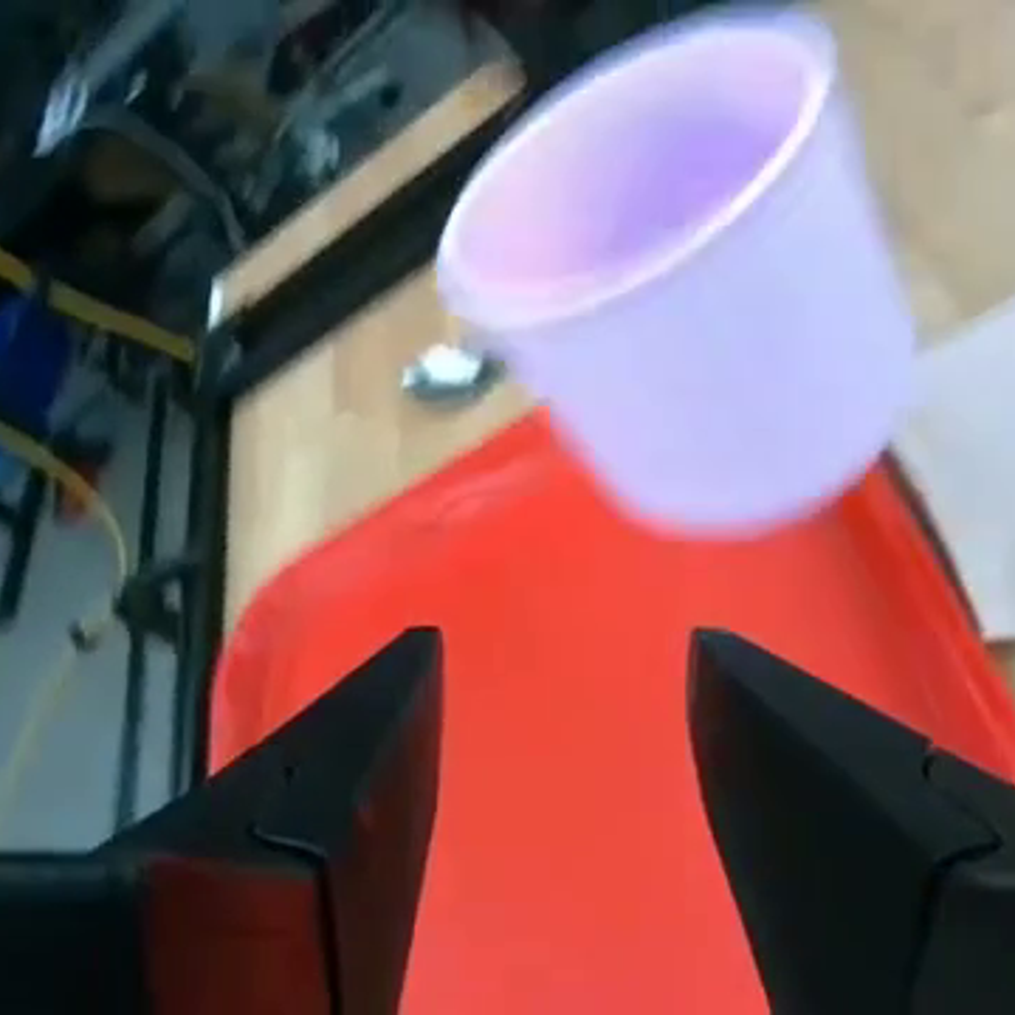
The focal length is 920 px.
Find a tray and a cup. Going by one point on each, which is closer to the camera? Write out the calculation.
Tray: pixel (601, 737), depth ~ 36.6 cm
Cup: pixel (689, 283), depth ~ 16.9 cm
Compare the depths: 16.9 < 36.6
Answer: cup
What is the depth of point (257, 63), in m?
2.236
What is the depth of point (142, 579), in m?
0.584
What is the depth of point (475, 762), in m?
0.399
